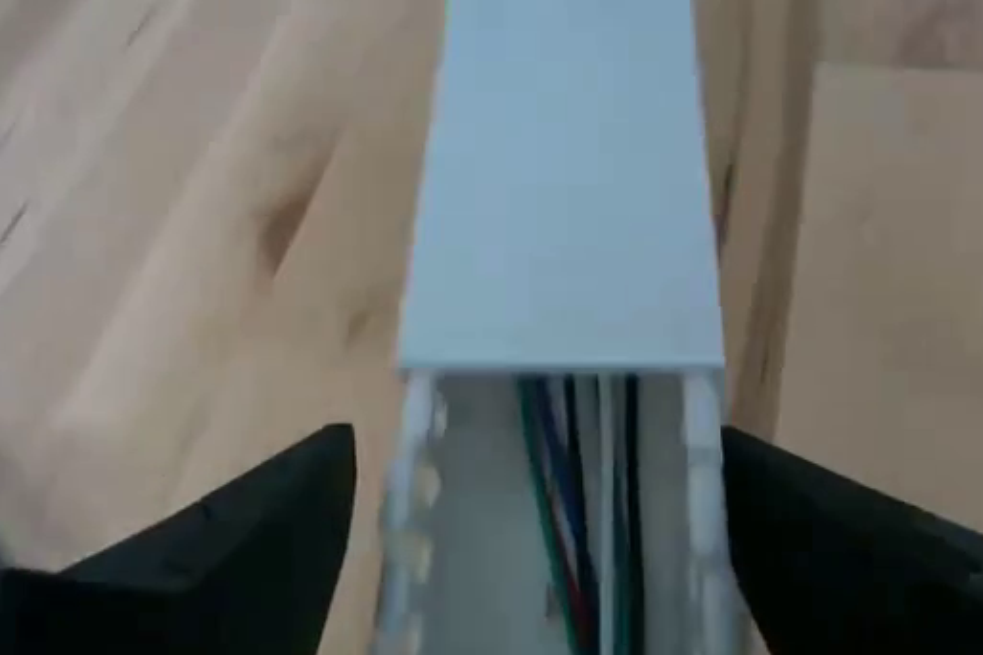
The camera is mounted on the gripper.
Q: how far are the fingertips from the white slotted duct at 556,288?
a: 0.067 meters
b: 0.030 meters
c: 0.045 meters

b

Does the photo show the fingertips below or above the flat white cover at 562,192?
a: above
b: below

b

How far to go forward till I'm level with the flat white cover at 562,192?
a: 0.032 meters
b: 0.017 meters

b

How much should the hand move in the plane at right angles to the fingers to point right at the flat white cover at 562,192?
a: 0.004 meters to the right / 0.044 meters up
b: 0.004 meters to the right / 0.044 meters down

a

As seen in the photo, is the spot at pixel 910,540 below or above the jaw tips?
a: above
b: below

b

